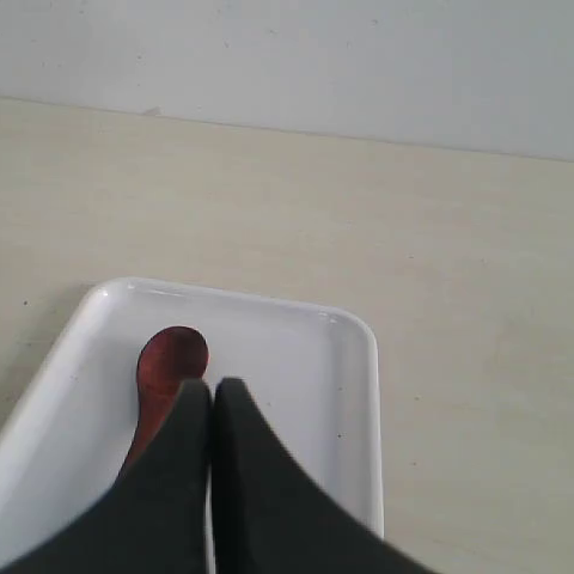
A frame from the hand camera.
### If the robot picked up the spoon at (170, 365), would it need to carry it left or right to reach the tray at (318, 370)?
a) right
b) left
a

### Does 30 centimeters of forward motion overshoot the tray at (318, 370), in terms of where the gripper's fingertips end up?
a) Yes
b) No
a

